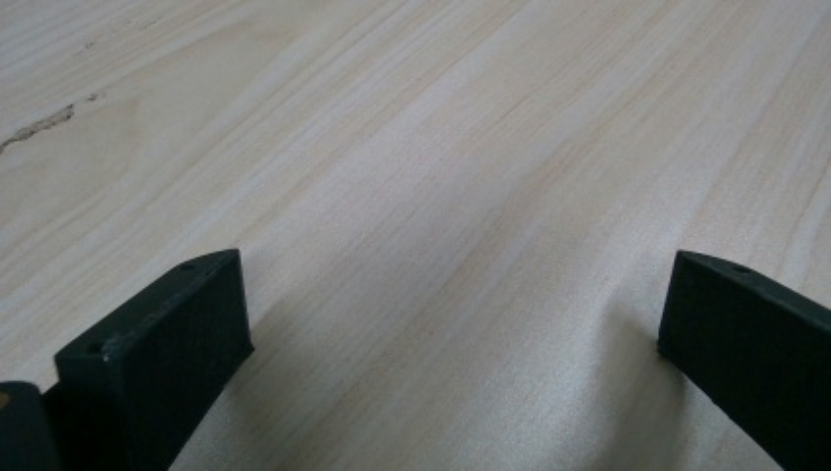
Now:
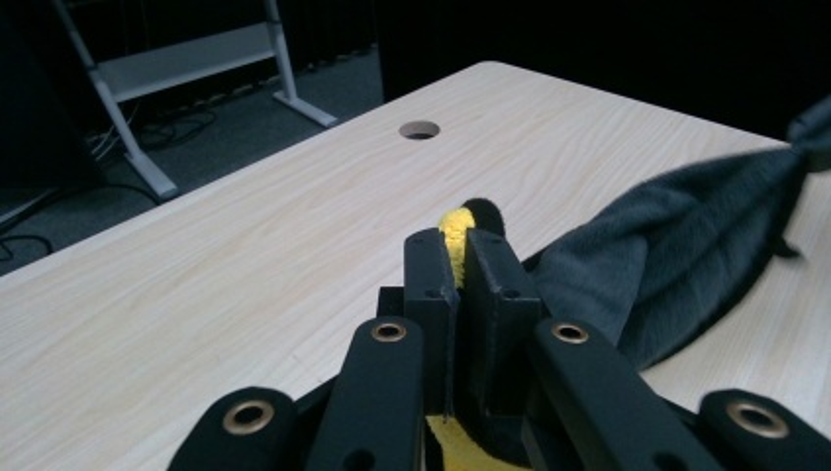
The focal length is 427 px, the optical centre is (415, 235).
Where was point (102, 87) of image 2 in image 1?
out of view
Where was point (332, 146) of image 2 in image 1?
out of view
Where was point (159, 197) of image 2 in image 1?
out of view
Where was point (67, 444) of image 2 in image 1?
out of view
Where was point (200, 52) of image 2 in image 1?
out of view
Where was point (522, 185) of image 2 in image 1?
out of view
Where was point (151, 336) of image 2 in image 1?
out of view
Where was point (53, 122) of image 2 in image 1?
out of view
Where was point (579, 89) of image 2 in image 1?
out of view
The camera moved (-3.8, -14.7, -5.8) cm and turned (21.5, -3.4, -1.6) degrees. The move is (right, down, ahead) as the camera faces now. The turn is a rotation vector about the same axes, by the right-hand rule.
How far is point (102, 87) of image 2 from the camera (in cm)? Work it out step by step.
Match in image 1: out of view, so can't triangulate
Depth: about 157.8 cm
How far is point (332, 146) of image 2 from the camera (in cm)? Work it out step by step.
Match in image 1: out of view, so can't triangulate
Depth: about 49.6 cm
